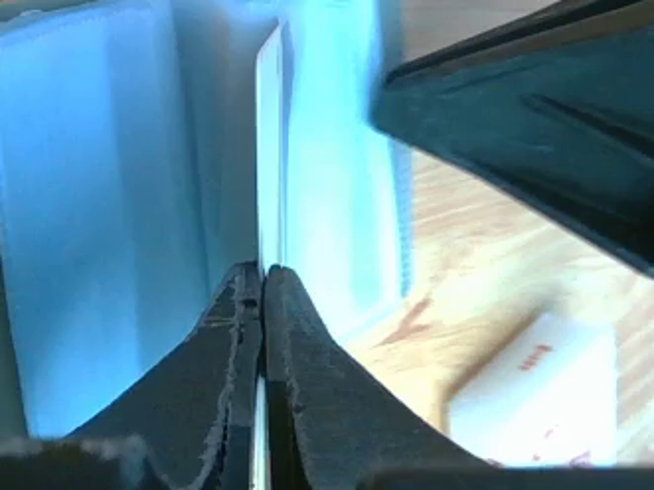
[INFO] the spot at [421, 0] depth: 238 mm
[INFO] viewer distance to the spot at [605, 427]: 327 mm
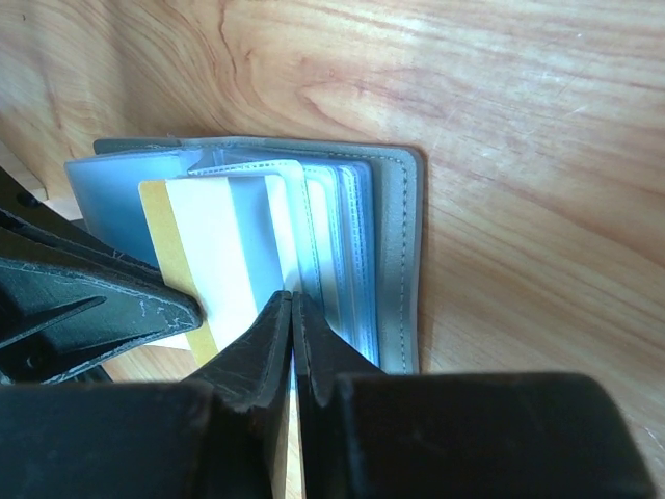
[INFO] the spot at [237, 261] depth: 147 mm
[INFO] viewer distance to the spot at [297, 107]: 138 mm
